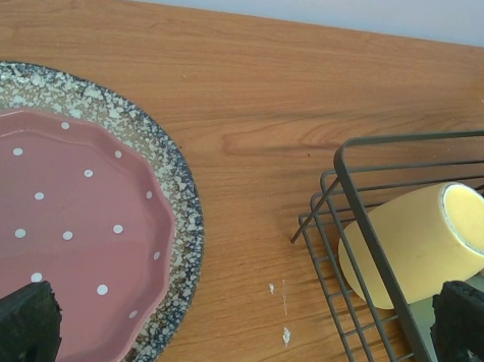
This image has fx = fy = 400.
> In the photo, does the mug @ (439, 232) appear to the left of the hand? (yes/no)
No.
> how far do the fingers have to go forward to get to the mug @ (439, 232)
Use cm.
About 15.4 cm.
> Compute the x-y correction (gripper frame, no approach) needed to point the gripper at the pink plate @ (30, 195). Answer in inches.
5.9 in to the left and 2.6 in down.
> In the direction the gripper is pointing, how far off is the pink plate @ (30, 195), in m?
About 0.168 m.
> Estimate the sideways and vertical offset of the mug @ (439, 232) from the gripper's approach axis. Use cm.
13.3 cm to the right and 8.4 cm down.
